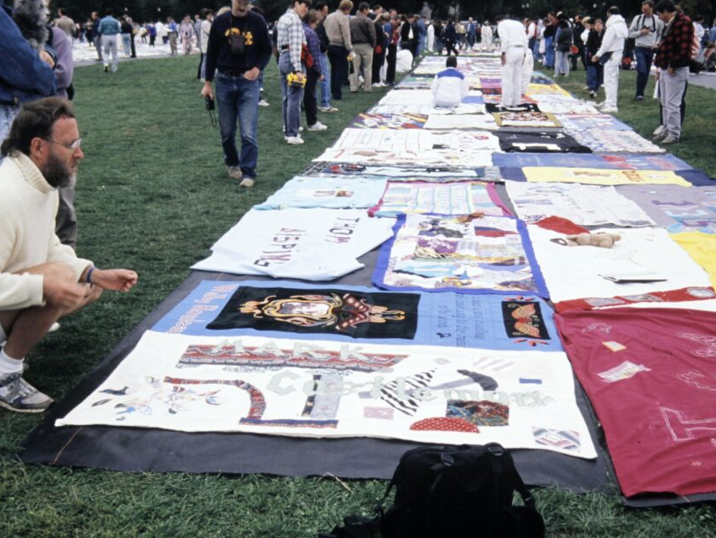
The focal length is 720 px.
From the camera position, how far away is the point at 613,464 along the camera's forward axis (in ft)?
9.00

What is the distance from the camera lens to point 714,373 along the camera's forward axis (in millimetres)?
3372

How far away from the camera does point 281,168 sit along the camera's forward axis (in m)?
8.32

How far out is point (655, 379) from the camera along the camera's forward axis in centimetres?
333

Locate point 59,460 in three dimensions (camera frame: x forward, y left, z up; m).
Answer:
(2.80, 1.15, -0.74)

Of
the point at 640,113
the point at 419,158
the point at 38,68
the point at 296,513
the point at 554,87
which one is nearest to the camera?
the point at 296,513

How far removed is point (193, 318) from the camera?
4.08 m

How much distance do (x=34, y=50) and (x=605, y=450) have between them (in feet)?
11.8

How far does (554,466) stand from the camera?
8.97 ft

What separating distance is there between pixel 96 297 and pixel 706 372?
9.52 feet

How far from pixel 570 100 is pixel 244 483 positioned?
1343 cm

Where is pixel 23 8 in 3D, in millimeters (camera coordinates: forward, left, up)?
(4643, 2136, 1665)

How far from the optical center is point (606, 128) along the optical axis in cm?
1121

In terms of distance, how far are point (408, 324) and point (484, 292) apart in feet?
2.37

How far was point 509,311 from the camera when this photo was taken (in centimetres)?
421

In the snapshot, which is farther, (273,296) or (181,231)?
(181,231)

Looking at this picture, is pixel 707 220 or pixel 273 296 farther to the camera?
pixel 707 220

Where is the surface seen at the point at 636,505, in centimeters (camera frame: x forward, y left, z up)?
(250, -98, -83)

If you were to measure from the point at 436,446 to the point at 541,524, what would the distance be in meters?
0.46

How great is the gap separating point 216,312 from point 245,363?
0.74 m

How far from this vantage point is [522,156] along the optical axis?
9.14 m

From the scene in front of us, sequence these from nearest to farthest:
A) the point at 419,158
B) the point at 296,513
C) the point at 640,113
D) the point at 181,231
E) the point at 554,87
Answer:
the point at 296,513 < the point at 181,231 < the point at 419,158 < the point at 640,113 < the point at 554,87
